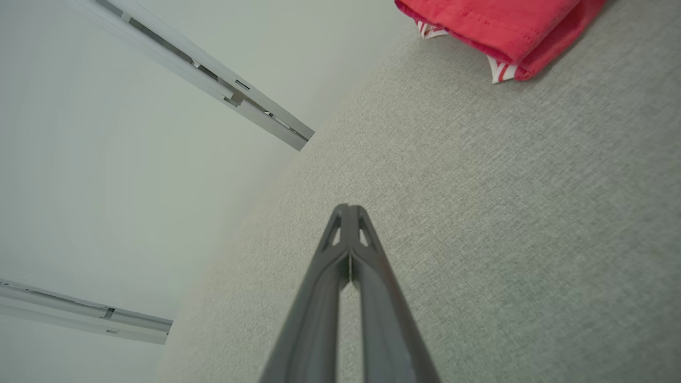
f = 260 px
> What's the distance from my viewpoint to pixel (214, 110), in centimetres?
66.3 centimetres
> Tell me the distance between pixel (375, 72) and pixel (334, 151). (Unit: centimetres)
13.0 centimetres
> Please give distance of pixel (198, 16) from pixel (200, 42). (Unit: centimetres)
5.2 centimetres
